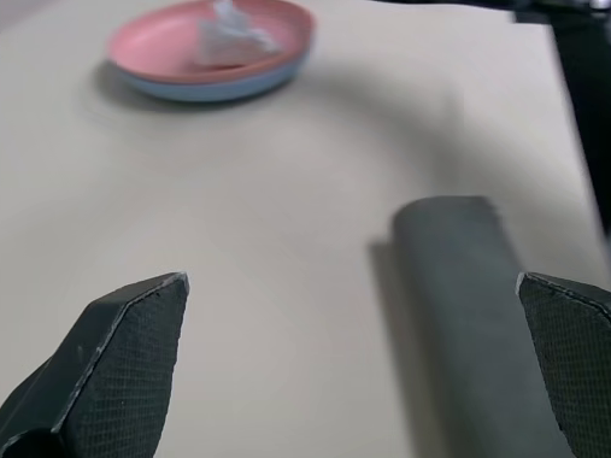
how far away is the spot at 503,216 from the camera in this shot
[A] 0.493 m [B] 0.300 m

B

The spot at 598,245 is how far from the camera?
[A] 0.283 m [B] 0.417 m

A

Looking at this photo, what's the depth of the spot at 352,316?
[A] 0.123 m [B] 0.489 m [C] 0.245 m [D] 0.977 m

C

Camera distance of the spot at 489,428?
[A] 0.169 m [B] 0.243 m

A

